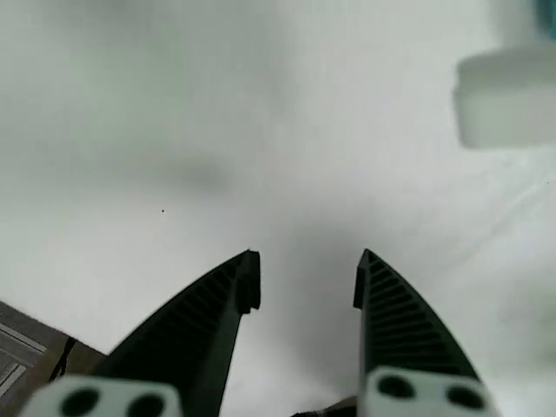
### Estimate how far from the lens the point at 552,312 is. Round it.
8 inches

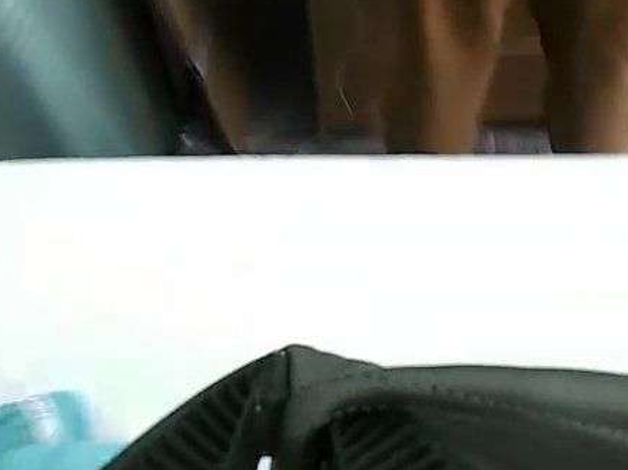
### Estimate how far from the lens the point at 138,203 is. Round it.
17 inches

